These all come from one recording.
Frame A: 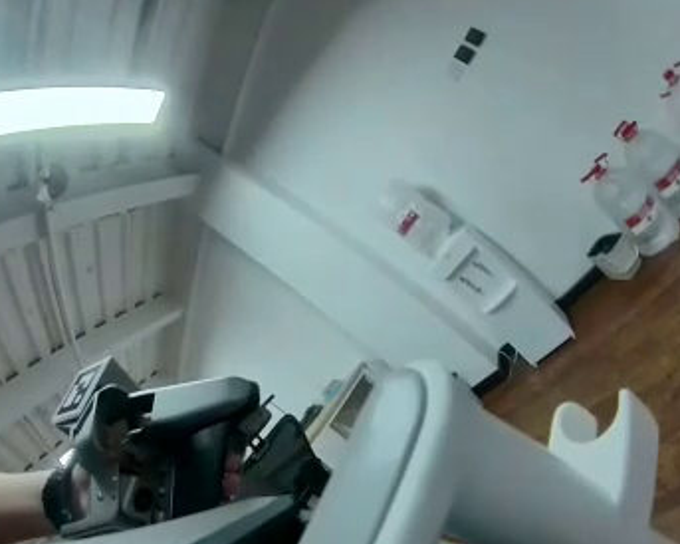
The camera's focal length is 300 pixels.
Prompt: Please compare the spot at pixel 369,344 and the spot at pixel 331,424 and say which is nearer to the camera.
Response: Pretty sure it's the spot at pixel 369,344.

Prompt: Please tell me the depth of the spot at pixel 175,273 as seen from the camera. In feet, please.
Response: Estimated at 10.0 ft.

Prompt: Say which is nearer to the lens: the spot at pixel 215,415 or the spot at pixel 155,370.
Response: The spot at pixel 215,415, by the look of it.

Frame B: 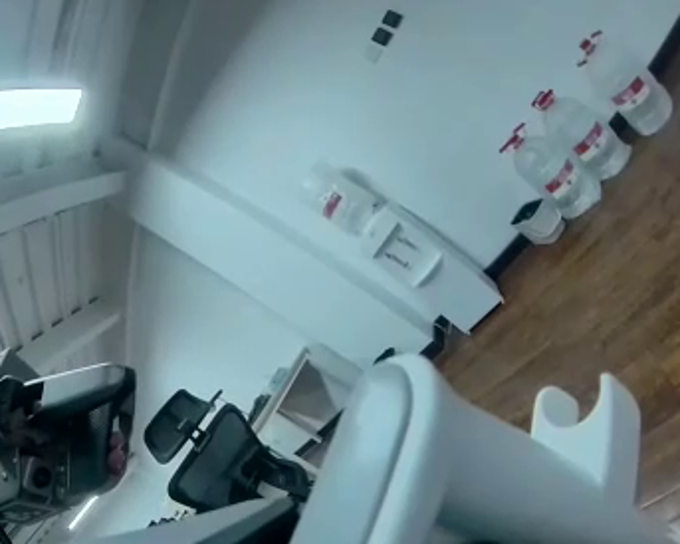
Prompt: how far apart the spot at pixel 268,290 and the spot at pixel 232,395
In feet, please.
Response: The distance is about 5.2 ft.

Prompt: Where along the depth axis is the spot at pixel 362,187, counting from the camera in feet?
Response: Maybe 5.8 ft.

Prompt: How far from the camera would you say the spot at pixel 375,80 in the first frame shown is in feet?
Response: Estimated at 5.8 ft.

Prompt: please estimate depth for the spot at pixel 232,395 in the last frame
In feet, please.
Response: 9.5 ft.

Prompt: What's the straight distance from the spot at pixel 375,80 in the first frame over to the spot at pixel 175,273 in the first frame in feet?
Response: They're about 8.7 ft apart.

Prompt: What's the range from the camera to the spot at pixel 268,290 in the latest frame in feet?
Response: Its depth is about 6.9 ft.

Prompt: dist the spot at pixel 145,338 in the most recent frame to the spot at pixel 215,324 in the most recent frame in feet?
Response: Straight line: 3.7 ft.

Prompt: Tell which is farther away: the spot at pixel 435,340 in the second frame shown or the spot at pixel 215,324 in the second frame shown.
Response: My answer is the spot at pixel 215,324 in the second frame shown.

